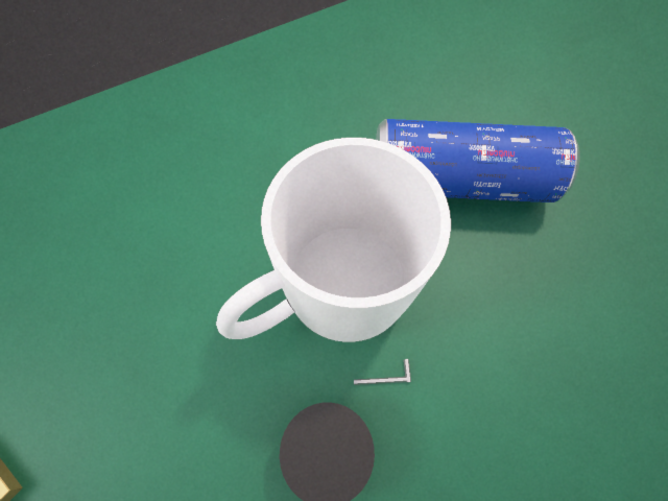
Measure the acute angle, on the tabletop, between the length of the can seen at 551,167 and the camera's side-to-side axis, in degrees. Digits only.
3
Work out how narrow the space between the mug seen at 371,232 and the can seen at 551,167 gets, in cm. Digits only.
1.8
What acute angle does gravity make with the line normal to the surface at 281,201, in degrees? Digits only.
90
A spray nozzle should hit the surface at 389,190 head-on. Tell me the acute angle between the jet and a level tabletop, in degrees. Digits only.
1
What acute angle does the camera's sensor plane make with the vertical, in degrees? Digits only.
68
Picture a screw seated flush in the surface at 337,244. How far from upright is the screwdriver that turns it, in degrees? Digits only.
0
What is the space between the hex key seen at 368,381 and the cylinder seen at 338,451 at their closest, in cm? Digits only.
1.5
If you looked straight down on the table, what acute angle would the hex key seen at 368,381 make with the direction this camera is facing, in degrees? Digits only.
86
